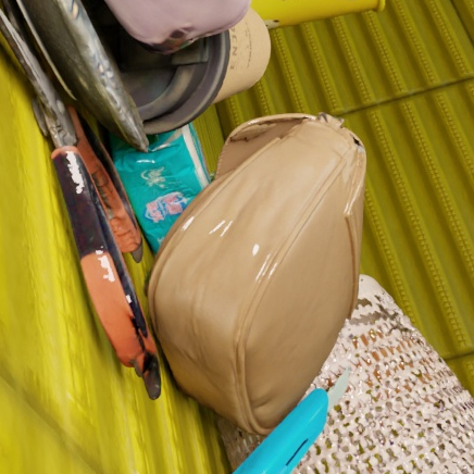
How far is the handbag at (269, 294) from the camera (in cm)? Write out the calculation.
Endpoints: (341, 119), (188, 394)
Real span ≈ 18.2 cm
Apparent span = √((341 − 188)² + (394 − 119)²) = 315 px
Focal length ≈ 1000 px
Distance from the camera = focal length × real span ÷ apparent span = 1000 × 18.2 ÷ 315 = 57.8 cm
